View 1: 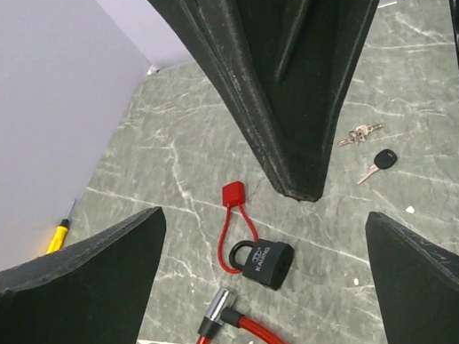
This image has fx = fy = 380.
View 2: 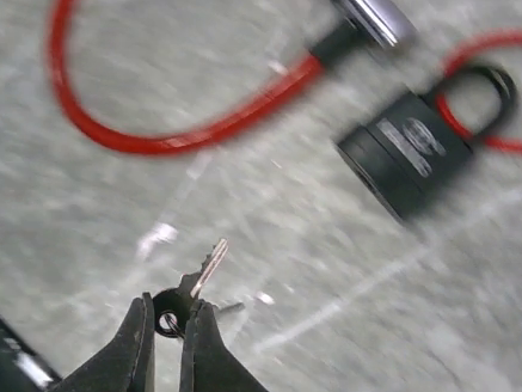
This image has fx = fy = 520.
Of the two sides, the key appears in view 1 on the right.
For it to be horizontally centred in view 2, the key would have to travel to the right.
